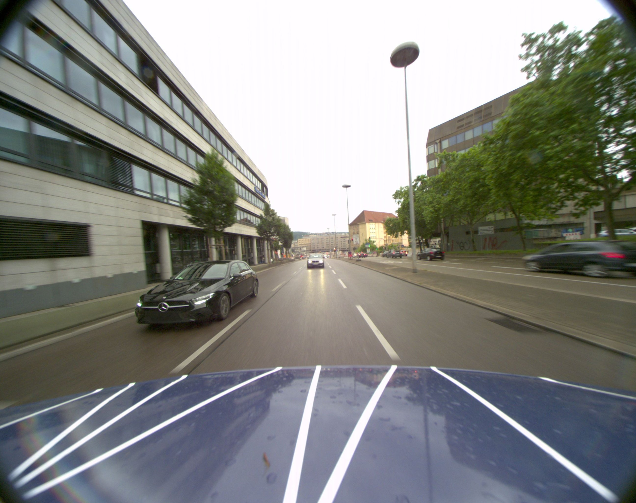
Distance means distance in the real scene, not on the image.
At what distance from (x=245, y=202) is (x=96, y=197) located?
2197 cm

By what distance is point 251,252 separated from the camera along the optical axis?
126ft

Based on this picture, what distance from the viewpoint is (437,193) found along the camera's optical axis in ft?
123

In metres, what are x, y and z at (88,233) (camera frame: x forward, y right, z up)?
(10.09, -10.43, 0.93)

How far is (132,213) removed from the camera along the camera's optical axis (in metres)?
12.6

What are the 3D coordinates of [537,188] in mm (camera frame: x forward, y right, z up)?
(21164, 20735, 6188)

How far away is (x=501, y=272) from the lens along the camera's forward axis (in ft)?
41.0

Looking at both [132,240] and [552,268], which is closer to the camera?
[552,268]

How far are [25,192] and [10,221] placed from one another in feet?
3.91

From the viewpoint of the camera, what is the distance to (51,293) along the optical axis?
869 cm

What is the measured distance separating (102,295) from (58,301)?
175 centimetres

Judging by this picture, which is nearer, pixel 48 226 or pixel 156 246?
pixel 48 226

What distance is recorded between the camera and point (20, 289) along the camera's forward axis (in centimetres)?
780

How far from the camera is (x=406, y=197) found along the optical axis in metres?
42.2

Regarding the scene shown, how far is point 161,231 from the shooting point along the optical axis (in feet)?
51.9

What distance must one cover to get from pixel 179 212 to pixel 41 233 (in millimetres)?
8876

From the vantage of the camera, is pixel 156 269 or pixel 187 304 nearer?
pixel 187 304

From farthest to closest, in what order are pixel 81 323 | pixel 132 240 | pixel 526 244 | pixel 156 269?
pixel 526 244 → pixel 156 269 → pixel 132 240 → pixel 81 323

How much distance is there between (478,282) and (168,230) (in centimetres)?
2016

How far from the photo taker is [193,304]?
15.3 ft

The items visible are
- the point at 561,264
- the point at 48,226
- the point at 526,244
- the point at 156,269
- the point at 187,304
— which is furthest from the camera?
the point at 526,244

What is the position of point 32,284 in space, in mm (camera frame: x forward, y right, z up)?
(8122, -10428, -1110)

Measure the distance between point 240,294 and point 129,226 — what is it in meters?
10.5
